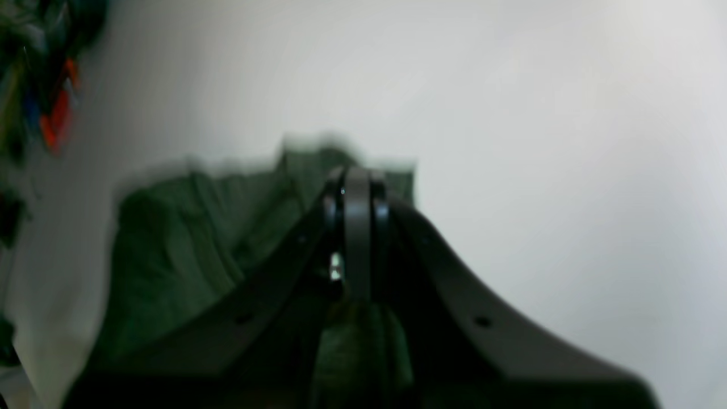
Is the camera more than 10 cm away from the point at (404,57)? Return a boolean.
true
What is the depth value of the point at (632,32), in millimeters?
around 130 mm
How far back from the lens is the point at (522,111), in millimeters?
around 147 mm
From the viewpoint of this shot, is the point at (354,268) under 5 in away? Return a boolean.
true
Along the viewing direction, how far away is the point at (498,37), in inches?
around 6.3 in
